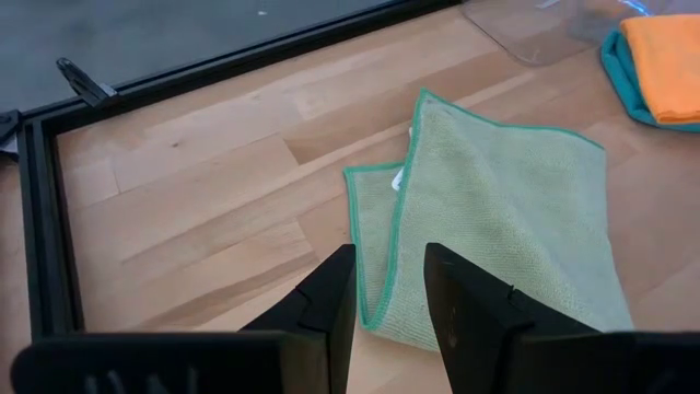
The lateral move that lines the hand up with the teal towel at (616, 62) is 28 cm right.
Pointing the TCP at the teal towel at (616, 62) means moving it in the image up.
The axial distance from the jaws to the teal towel at (616, 62) is 32 cm.
